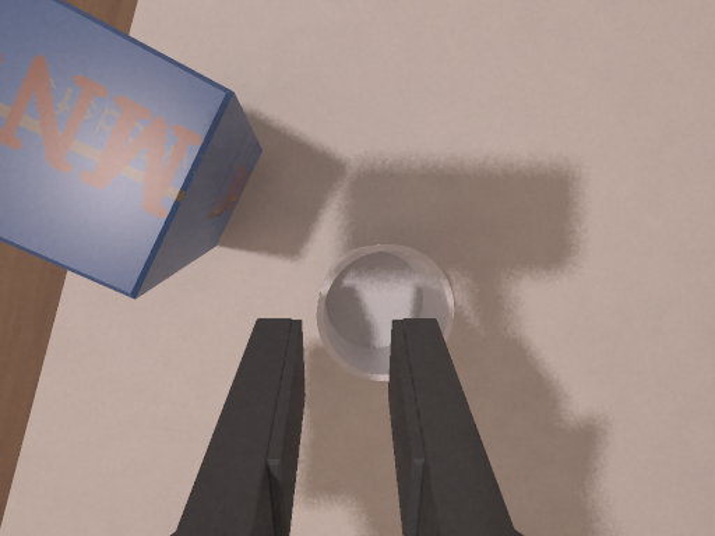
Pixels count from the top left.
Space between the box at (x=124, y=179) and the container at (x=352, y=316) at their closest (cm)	3.3 cm
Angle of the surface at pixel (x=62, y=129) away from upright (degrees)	90°
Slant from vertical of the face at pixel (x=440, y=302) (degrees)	7°
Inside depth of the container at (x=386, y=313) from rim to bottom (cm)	2.0 cm
